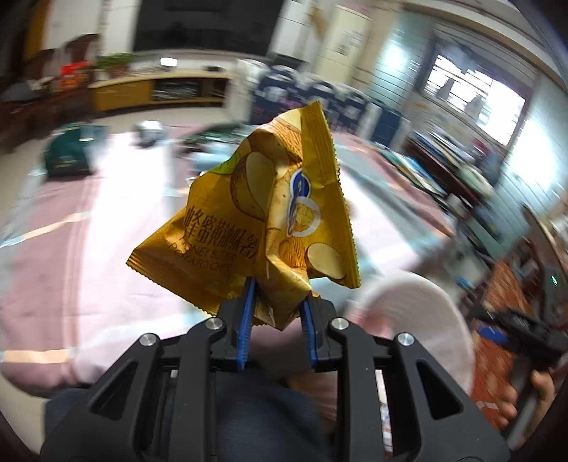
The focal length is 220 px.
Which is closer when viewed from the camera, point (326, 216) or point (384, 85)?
point (326, 216)

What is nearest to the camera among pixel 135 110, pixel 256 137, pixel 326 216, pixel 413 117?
pixel 256 137

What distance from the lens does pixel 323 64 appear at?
2.066 metres

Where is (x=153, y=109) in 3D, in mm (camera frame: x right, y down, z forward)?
(-1244, -1215, 1744)

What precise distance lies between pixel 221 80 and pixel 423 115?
3.235 m

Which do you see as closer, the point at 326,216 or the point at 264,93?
the point at 326,216

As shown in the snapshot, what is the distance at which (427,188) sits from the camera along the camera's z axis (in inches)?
21.78

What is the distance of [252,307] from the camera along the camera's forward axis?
92mm

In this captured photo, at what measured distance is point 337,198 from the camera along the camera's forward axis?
12.0 centimetres

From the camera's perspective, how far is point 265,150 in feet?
0.313

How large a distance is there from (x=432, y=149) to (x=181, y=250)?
1191mm

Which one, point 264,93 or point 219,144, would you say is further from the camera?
point 264,93

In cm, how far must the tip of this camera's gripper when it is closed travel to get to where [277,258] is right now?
4.4

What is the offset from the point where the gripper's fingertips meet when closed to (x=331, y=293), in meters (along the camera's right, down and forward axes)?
(0.073, 0.047, 0.133)

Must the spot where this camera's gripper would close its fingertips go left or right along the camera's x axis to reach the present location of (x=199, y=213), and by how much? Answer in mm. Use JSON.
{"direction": "left", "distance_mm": 33}

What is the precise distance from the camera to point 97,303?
170mm

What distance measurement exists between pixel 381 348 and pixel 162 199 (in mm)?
332

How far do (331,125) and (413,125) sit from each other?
8.024 feet

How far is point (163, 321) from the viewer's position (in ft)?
0.610

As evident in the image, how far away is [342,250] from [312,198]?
3.5 centimetres

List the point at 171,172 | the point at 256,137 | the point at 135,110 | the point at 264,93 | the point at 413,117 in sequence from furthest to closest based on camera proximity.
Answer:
the point at 413,117
the point at 135,110
the point at 264,93
the point at 171,172
the point at 256,137

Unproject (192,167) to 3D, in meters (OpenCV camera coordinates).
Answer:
(-0.155, -0.114, 0.377)

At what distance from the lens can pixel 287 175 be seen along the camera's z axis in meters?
0.095

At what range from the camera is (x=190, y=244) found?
9.6cm

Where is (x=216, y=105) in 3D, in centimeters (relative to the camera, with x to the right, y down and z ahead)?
(-65.8, -138.0, 210.0)

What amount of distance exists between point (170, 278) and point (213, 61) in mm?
2755

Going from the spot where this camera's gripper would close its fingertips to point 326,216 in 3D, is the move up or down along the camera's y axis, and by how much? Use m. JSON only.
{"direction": "up", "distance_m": 0.042}
